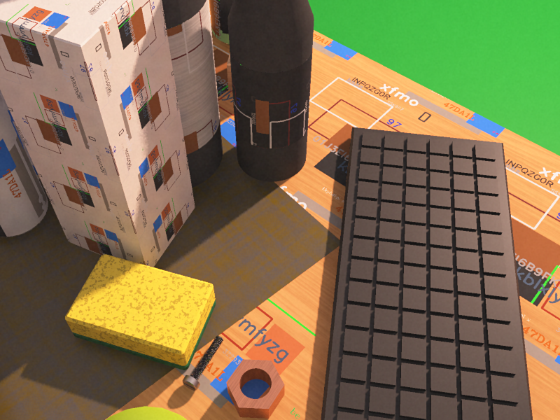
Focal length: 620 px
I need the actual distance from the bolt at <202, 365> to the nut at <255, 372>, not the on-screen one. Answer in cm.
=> 3.6 cm
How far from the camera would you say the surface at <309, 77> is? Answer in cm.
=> 46.1 cm
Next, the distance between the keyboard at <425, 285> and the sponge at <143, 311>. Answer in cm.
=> 19.7 cm
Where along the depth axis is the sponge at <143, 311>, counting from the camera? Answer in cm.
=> 41.4 cm
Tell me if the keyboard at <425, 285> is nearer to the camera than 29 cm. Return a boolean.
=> False
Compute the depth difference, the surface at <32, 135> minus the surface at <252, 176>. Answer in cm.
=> -13.8 cm
